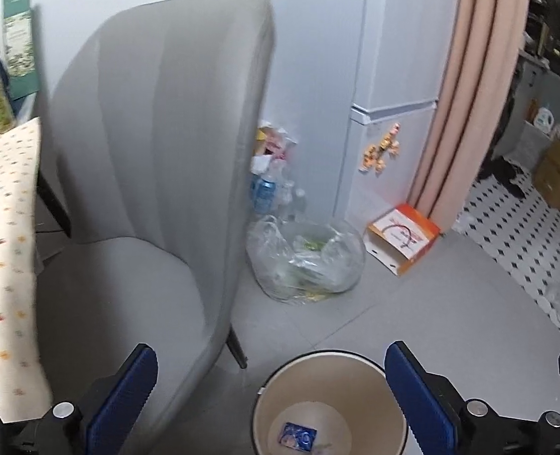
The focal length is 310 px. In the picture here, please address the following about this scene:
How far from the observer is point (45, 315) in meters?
0.440

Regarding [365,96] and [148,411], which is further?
[365,96]

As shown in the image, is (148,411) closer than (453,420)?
No

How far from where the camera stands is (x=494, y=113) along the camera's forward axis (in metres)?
0.816

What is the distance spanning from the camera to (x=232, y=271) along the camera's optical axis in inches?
15.49

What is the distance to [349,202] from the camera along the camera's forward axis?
3.184 feet

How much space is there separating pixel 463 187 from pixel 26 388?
1289mm

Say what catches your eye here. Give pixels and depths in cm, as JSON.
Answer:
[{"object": "cream waste bin", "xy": [371, 388], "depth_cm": 46.6}, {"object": "grey chair", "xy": [168, 152], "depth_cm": 44.8}, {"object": "blue packet", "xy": [297, 436], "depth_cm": 54.2}, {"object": "orange box", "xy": [402, 237], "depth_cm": 110.3}]

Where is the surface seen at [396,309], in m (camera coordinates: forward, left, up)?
(0.993, -0.409, -0.277)

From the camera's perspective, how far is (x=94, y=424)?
2.22 inches

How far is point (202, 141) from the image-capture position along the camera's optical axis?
0.364m

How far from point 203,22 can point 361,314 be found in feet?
3.048

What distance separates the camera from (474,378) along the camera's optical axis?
0.797 m

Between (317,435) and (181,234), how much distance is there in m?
0.501

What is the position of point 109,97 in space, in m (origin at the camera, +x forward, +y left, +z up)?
(0.454, 0.298, 0.240)

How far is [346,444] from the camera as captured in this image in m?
0.531

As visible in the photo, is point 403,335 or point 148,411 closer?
point 148,411

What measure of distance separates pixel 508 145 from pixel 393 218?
1.630m
